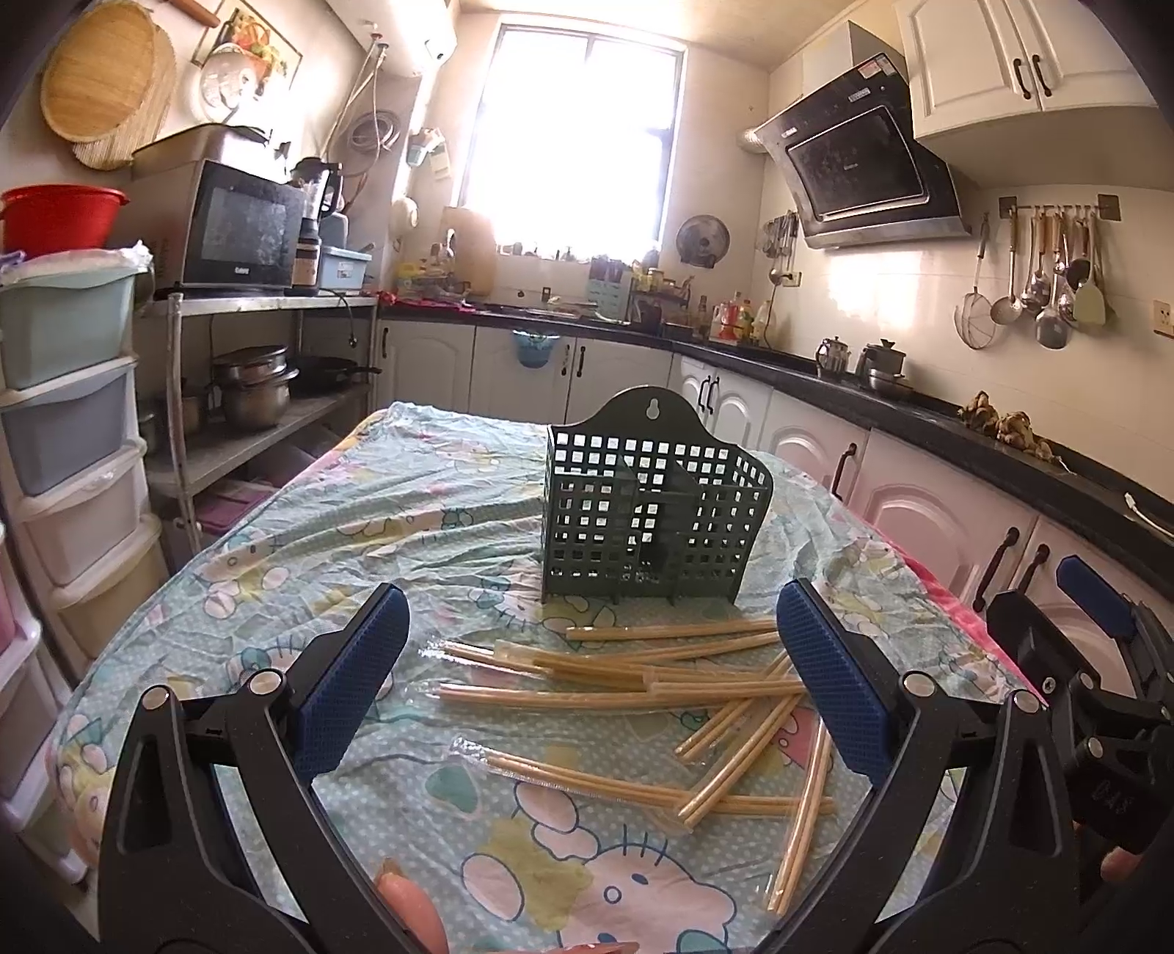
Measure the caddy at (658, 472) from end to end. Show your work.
Real span ≈ 17.6 cm
Edges: (652, 597), (663, 388)
Span in pixels = sqrt((663 - 652)^2 + (597 - 388)^2) = 209 px
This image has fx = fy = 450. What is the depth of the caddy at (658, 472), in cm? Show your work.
Depth = focal length * real span / span in pixels = 450 * 17.6 / 209 = 37.9 cm
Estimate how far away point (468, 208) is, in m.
2.085
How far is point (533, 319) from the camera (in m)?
1.758
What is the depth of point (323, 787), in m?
0.151
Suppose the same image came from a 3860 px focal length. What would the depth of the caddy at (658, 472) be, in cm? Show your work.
Depth = focal length * real span / span in pixels = 3860 * 17.6 / 209 = 325.1 cm
